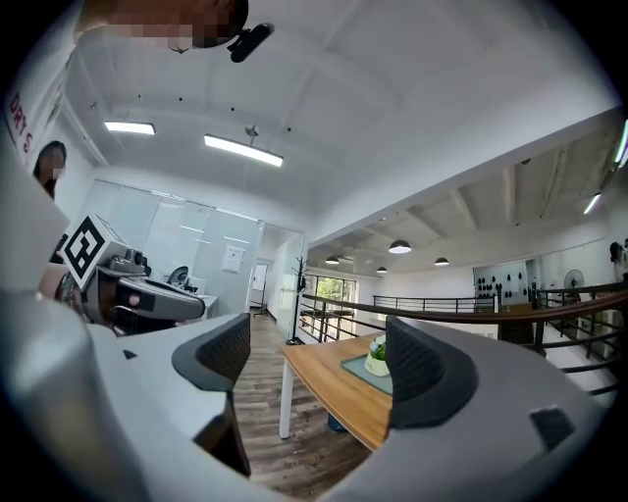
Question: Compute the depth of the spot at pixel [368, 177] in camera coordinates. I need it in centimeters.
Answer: 208.8 centimeters

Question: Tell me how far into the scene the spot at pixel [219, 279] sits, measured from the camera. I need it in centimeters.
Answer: 243.3 centimeters

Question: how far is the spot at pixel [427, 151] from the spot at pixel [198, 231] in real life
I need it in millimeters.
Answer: 3710 millimeters

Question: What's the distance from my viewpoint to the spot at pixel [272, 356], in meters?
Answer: 2.077 meters

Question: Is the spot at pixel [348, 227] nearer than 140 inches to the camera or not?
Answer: yes

